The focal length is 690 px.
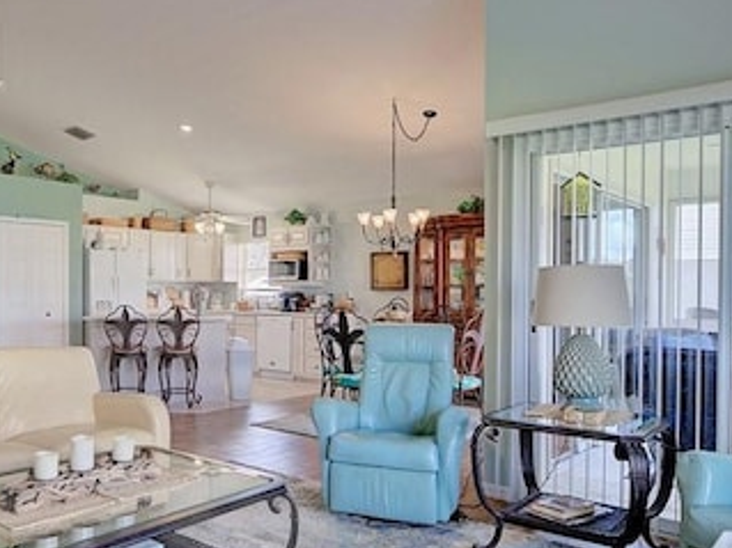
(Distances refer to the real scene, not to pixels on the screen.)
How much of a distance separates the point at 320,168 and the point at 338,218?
143 centimetres

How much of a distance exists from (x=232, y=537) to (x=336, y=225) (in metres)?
6.64

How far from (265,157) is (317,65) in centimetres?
249

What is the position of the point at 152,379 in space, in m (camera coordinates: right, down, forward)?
(-2.31, 1.14, 7.17)

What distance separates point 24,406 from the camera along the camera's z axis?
3.37m

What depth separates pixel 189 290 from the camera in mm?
10281

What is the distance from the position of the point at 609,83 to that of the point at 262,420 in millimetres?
3967

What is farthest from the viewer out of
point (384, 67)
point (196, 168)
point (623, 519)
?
point (196, 168)

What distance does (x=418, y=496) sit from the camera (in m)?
3.55

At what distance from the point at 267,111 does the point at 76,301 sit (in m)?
3.71

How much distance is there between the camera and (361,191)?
898 centimetres

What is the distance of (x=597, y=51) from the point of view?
4.00m

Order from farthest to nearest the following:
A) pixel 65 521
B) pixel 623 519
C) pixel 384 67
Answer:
pixel 384 67, pixel 623 519, pixel 65 521

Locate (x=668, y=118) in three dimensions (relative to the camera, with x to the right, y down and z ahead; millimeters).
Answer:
(1474, -781, 3890)

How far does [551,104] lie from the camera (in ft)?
13.6

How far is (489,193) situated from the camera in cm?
441

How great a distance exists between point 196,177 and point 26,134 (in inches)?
87.9

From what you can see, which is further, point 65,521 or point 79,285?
point 79,285

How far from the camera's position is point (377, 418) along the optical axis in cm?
405

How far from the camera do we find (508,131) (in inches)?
169

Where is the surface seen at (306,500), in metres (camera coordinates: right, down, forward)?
(-0.35, 1.29, 3.92)

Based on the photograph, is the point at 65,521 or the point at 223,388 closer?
the point at 65,521

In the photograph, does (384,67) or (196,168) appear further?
(196,168)
